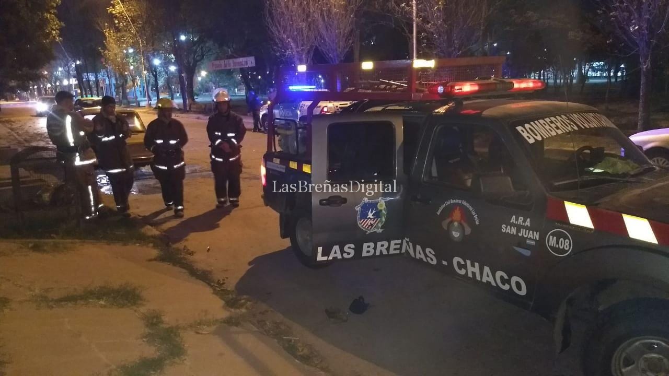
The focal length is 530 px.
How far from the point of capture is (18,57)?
15.2 m

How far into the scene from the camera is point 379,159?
192 inches

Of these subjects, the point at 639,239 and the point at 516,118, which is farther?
the point at 516,118

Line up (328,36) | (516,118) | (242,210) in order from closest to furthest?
(516,118)
(242,210)
(328,36)

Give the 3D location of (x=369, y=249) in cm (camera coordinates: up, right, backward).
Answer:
(-56, 32, -484)

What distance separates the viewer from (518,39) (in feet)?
97.6

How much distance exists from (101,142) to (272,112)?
2935mm

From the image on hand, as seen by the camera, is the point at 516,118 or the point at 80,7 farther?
the point at 80,7

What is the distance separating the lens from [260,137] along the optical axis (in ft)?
63.4

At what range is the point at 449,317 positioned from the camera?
4.64m

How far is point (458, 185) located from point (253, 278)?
264cm

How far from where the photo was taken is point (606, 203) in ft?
10.9

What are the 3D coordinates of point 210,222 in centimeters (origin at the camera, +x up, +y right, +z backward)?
(-53, -188, -809)

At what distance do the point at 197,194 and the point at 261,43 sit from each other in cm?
2846

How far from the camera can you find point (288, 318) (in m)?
4.77

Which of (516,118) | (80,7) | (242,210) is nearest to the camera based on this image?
(516,118)

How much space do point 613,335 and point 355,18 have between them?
24.9 metres

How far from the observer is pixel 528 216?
3.60 metres

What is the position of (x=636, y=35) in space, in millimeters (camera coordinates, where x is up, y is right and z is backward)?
(3894, 7701, -13594)

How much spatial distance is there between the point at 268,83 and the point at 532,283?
40192 mm

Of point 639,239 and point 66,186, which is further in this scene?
point 66,186

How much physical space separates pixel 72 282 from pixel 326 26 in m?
21.4

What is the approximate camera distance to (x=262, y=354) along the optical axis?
12.9ft
